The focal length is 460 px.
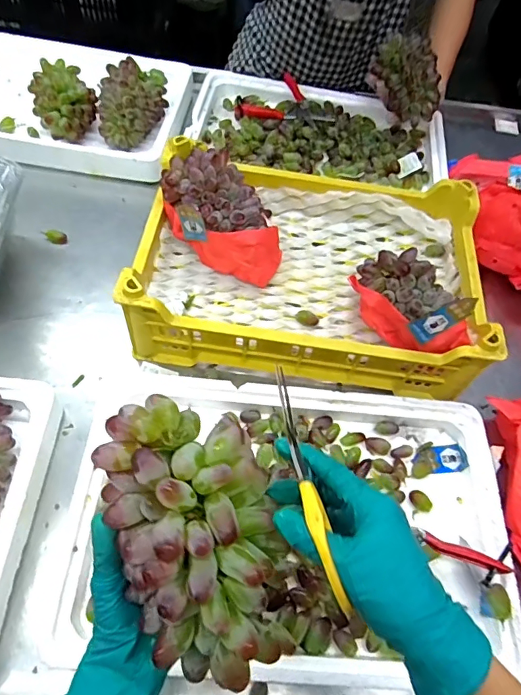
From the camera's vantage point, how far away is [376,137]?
0.954 metres

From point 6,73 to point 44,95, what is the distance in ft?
0.874

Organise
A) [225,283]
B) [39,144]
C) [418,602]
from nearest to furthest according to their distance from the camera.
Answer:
1. [418,602]
2. [225,283]
3. [39,144]

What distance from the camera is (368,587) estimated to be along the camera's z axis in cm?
25.5

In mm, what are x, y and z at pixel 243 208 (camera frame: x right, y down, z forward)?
(-24, -191, 635)

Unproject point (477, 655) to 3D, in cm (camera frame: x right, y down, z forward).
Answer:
(11.6, 16.4, 24.6)

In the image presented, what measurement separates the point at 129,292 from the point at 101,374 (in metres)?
0.157

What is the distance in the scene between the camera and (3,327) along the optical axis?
0.661 meters

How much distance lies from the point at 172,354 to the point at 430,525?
1.294ft

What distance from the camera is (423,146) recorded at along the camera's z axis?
0.956 meters

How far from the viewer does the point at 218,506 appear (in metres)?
0.280

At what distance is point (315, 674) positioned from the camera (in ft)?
1.449

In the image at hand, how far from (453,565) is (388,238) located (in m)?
0.487

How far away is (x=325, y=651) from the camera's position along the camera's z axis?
1.514 ft

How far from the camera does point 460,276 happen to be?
0.671m

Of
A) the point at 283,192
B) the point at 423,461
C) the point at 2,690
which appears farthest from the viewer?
the point at 283,192

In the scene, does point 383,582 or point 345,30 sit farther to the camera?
point 345,30

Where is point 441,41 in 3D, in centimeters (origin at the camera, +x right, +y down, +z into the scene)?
(40.6, -68.7, 103.8)

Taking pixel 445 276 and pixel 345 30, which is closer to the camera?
pixel 445 276

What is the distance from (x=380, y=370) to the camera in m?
0.620

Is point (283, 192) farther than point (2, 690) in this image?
Yes

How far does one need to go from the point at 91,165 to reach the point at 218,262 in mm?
354

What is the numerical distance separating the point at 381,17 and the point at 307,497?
1.013m
